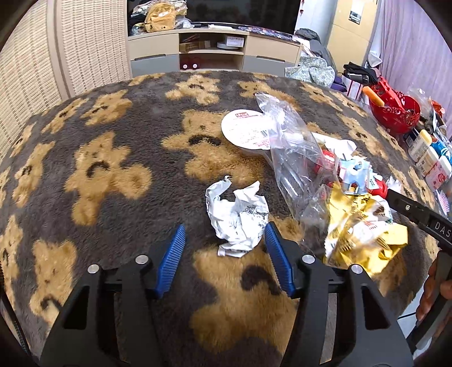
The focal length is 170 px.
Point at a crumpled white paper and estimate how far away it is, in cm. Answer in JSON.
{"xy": [236, 219], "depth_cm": 12.5}
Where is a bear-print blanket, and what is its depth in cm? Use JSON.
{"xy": [113, 169], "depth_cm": 15.5}
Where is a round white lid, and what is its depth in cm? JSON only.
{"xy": [246, 130], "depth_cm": 18.4}
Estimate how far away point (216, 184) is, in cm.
14.8
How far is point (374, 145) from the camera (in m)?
0.249
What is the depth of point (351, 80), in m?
1.085
